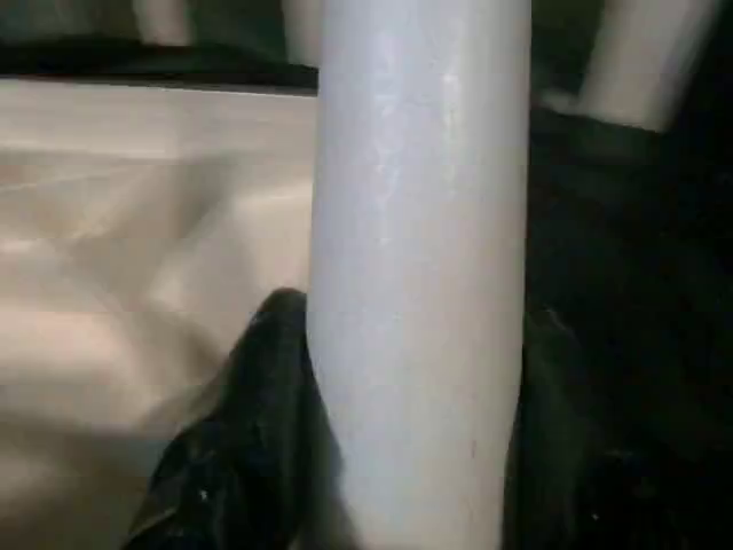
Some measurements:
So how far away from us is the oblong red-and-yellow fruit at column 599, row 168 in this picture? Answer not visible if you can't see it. not visible
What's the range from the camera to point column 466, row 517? approx. 2.8 inches
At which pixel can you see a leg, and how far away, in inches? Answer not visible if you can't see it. column 418, row 264, 2.8 inches
